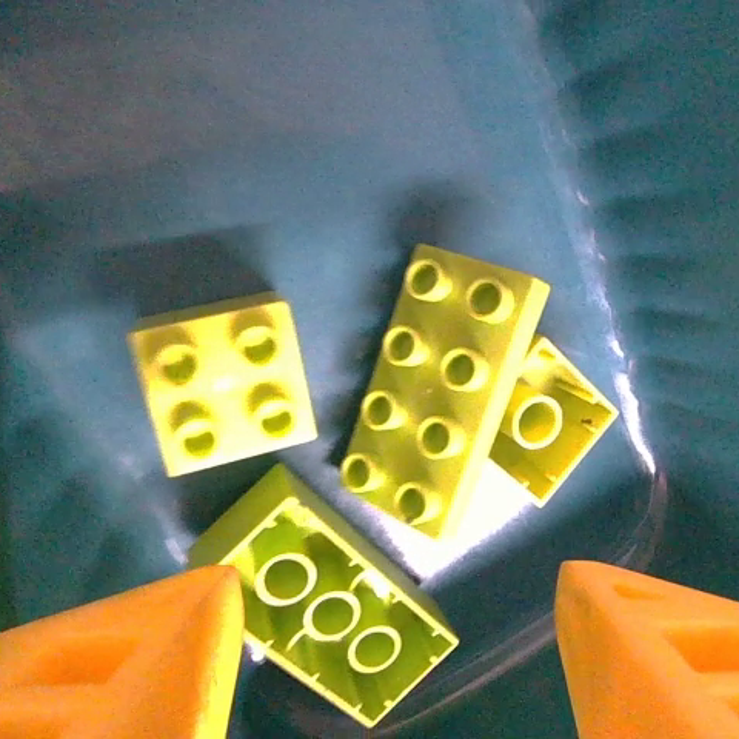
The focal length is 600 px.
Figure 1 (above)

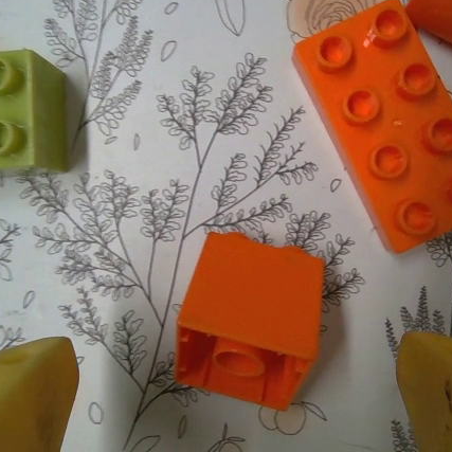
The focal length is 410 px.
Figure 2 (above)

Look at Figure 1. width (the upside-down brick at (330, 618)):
34mm
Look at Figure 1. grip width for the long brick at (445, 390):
32mm
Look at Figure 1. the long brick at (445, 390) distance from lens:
134mm
